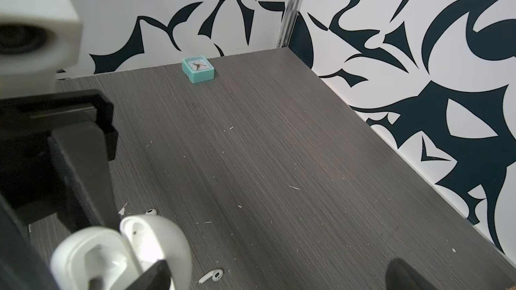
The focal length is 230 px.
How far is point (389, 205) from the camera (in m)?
0.50
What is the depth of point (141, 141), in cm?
42.8
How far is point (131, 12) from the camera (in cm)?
52.3
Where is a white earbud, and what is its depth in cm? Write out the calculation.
Location: (211, 275)
Edge pixels: (199, 279), (223, 273)
Size in the image = √((223 - 199)² + (279 - 273)²) = 25 px
True size ≈ 3.3 cm
Depth = focal length · true size / size in the image = 230 · 3.3 / 25 = 30.4 cm
